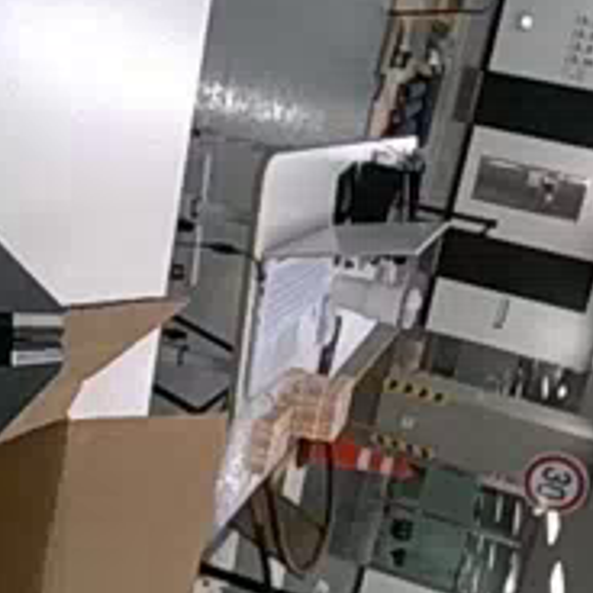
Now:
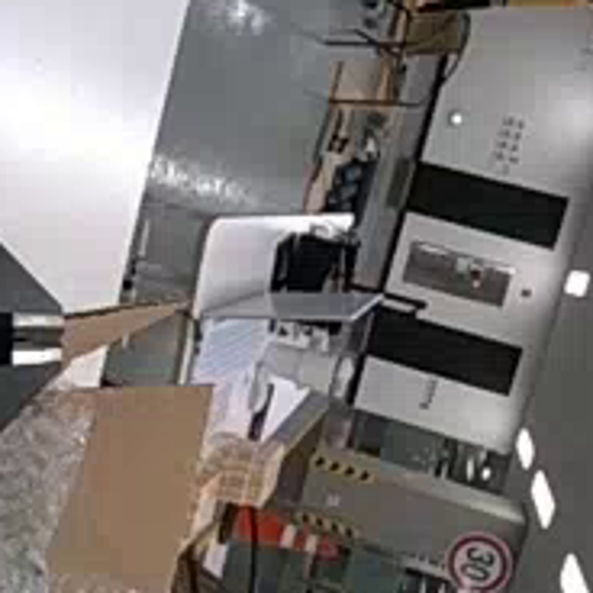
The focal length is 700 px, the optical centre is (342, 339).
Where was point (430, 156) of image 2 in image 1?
[498, 64]
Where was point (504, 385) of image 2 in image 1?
[580, 301]
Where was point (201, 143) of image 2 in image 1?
[258, 69]
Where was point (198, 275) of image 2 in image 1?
[258, 214]
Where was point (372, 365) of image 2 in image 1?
[442, 287]
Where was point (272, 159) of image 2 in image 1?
[333, 79]
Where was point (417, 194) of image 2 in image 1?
[485, 107]
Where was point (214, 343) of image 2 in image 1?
[277, 282]
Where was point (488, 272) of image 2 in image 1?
[562, 185]
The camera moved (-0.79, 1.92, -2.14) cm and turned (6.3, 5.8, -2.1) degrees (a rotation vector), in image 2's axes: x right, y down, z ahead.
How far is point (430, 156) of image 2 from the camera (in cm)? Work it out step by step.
Match in image 1: (498, 64)
Lens distortion: small
Corrected for the turn = (498, 64) rotated by (-6.3, -5.8, 2.1) degrees = (429, 158)
Parallax in y = 158 - 156 = 2 px, too small to triangulate
Depth: about 1072.8 cm
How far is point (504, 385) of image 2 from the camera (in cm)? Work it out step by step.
Match in image 1: (580, 301)
Lens distortion: small
Corrected for the turn = (580, 301) rotated by (-6.3, -5.8, 2.1) degrees = (503, 385)
Parallax in x = 503 - 504 = -1 px, too small to triangulate
Depth: about 1079.8 cm
